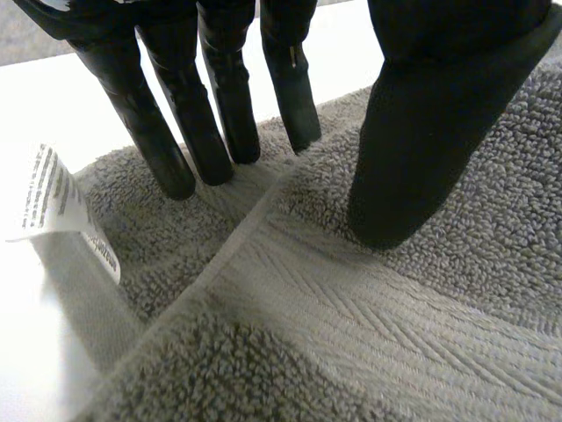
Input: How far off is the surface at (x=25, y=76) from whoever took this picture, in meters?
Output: Close to 0.442 m.
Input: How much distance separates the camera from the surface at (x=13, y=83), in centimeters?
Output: Depth: 41.6 cm.
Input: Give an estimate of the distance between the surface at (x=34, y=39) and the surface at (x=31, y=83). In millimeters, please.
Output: Best guess: 145 mm.
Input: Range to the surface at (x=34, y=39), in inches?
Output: It's roughly 19.9 in from the lens.
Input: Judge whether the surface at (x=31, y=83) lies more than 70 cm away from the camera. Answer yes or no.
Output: no
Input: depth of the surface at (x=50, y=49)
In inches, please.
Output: Around 20.4 in.
